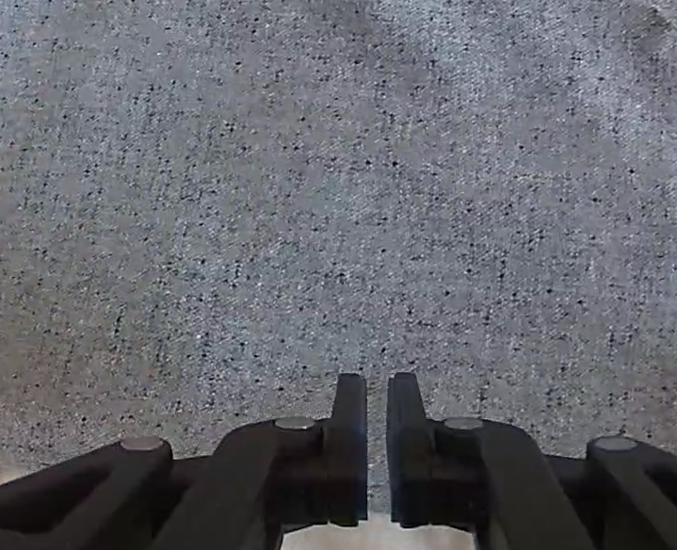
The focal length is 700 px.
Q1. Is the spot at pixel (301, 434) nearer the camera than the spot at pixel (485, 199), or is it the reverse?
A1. the spot at pixel (301, 434)

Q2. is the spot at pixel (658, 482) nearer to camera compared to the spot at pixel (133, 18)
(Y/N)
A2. Y

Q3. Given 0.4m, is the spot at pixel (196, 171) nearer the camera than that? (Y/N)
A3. Y

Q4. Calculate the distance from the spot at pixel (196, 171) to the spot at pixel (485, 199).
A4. about 0.091m

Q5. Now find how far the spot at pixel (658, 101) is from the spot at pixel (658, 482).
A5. about 0.165m

